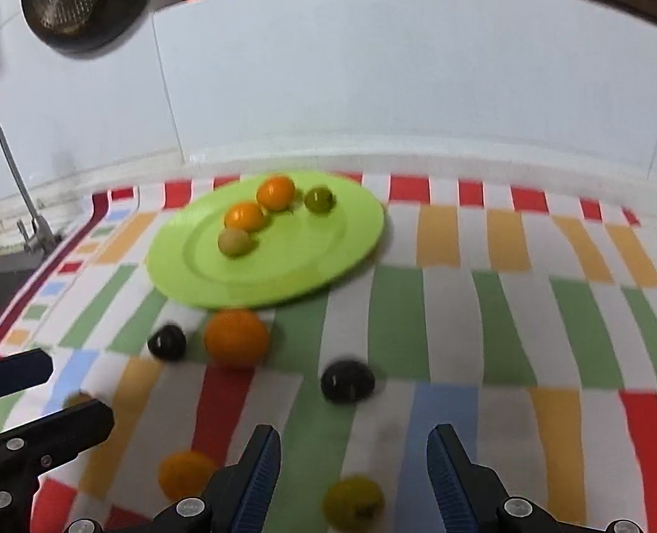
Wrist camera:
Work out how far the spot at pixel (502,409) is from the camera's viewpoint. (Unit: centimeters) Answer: 19.5
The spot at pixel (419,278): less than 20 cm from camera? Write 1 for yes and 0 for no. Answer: 0
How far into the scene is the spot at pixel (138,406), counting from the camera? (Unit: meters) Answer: 0.223
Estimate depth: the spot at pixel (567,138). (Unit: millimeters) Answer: 362
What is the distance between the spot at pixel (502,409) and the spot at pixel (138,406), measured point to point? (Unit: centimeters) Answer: 23.2
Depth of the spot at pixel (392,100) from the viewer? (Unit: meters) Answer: 0.384
